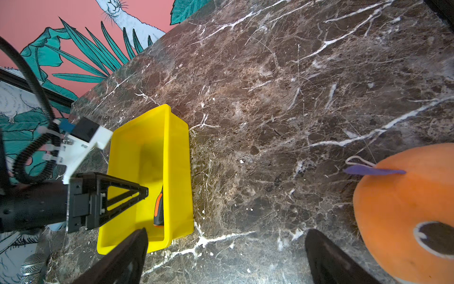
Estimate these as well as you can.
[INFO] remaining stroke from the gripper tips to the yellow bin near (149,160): 28.2 cm
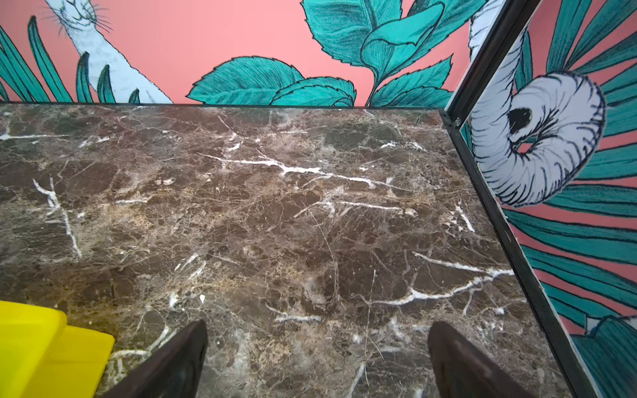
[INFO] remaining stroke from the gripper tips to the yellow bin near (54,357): 3.9 cm
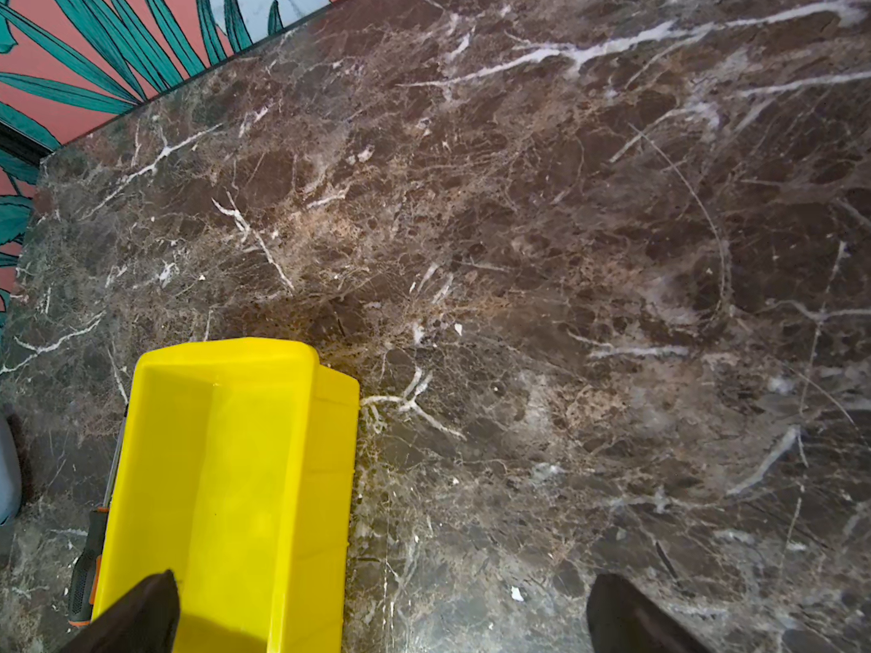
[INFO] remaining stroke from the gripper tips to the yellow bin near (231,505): 19.8 cm
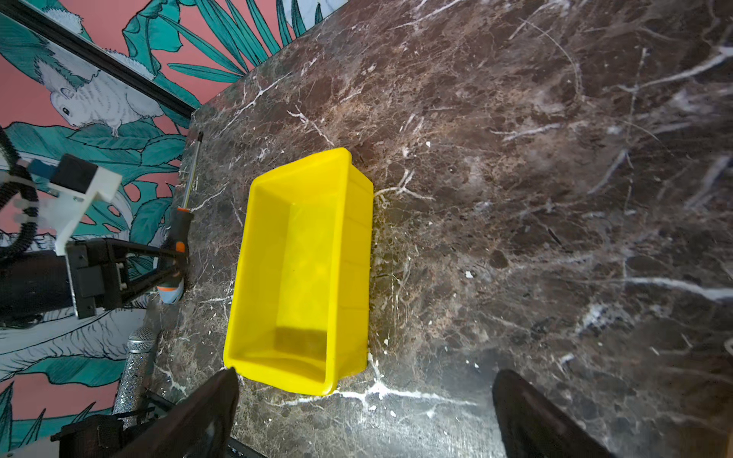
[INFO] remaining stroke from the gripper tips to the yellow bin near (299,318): 21.3 cm
